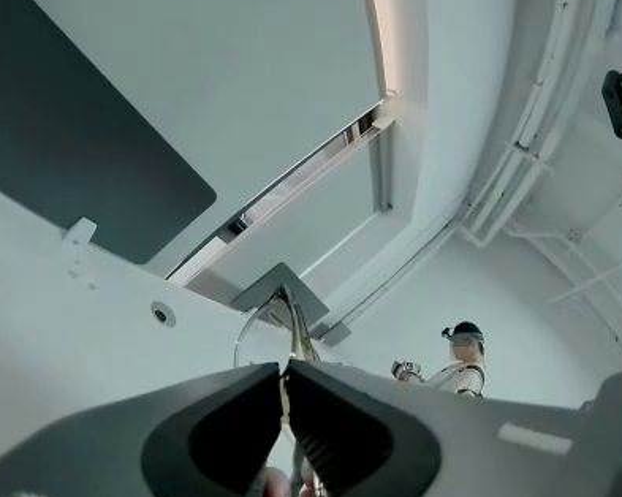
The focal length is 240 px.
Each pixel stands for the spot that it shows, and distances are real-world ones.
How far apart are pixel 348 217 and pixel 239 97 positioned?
37.80 inches

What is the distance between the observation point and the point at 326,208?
1181mm

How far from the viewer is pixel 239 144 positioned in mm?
635

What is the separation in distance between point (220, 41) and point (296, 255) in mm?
1038

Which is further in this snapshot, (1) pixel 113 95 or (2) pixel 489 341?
(2) pixel 489 341

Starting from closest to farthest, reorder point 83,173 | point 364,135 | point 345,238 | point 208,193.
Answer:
point 83,173 < point 208,193 < point 364,135 < point 345,238

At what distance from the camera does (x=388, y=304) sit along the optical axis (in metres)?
2.379

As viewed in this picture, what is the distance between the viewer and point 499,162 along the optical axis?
1.683 meters

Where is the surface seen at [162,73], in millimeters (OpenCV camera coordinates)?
(-310, -381, 388)

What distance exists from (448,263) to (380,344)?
111.8cm

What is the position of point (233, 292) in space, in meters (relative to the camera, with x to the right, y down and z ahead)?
(-0.389, 0.221, 1.154)

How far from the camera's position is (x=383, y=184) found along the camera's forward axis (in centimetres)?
138.2

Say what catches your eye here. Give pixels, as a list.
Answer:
- wire (292, 336)

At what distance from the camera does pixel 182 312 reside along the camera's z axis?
522 millimetres

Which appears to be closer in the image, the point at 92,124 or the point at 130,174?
the point at 92,124

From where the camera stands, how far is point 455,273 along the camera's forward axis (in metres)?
2.359

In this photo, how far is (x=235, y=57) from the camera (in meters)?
0.462

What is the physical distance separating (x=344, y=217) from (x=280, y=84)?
2.839ft
